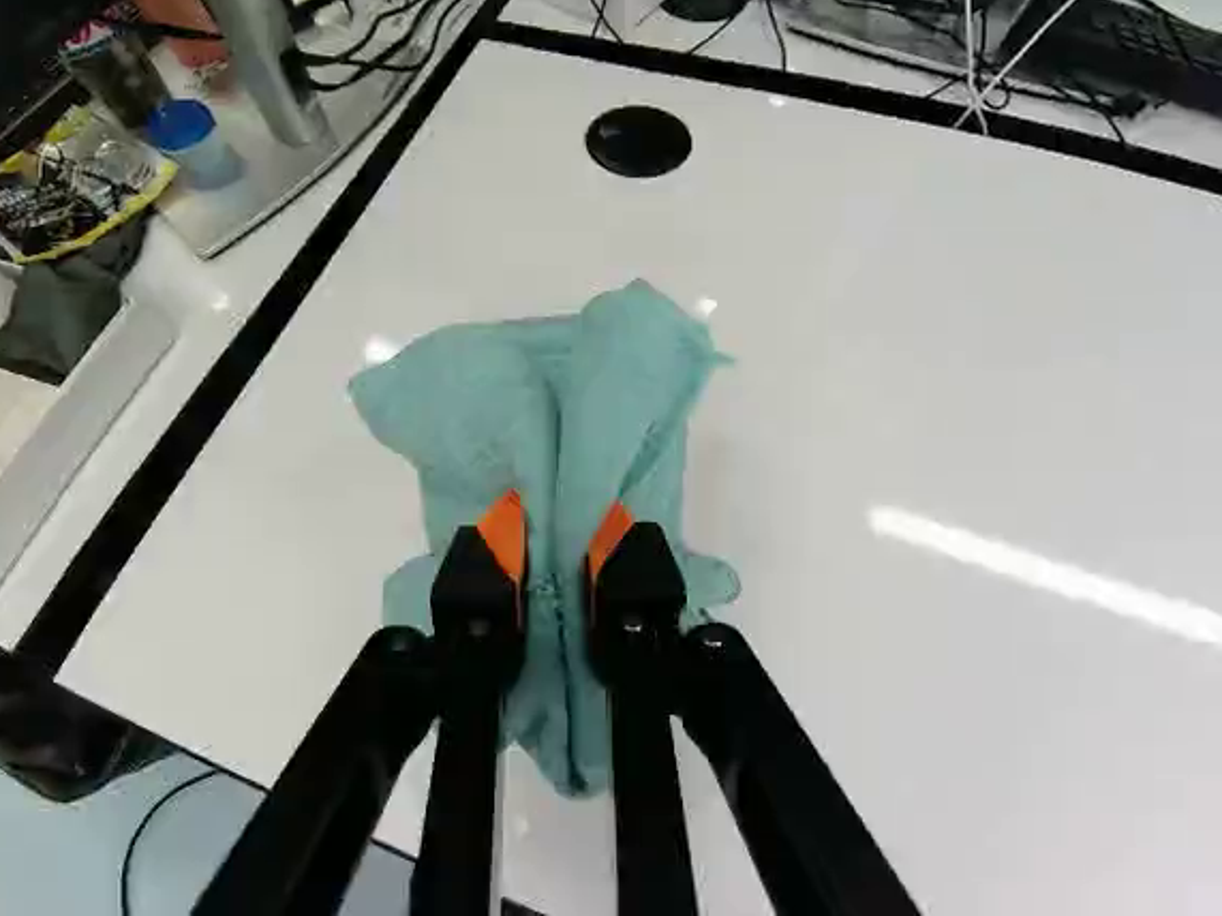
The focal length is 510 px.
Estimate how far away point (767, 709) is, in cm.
10.5
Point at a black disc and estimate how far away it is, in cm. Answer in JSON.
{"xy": [630, 140], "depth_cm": 42.9}
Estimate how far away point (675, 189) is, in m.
0.405
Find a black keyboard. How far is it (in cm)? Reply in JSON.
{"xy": [1105, 43], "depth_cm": 41.6}
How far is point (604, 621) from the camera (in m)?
0.123
